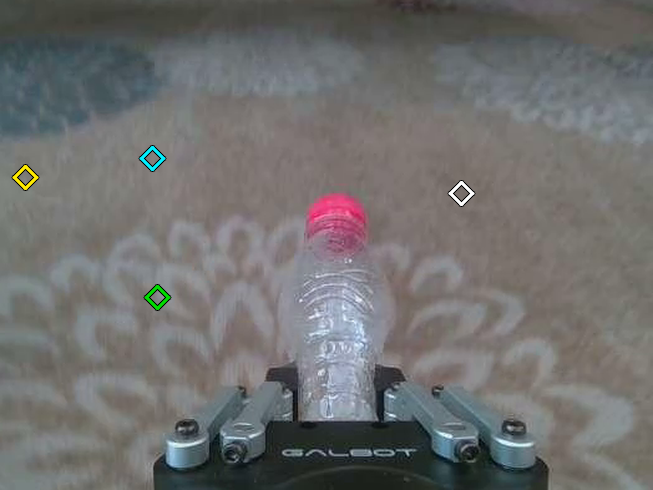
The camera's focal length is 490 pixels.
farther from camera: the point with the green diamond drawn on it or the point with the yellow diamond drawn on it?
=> the point with the yellow diamond drawn on it
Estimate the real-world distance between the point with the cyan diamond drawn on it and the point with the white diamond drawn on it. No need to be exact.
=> about 31 centimetres
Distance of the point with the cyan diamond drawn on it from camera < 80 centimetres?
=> yes
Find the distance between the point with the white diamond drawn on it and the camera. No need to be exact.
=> about 49 centimetres
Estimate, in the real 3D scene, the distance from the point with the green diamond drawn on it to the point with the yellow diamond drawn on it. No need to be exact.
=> about 23 centimetres
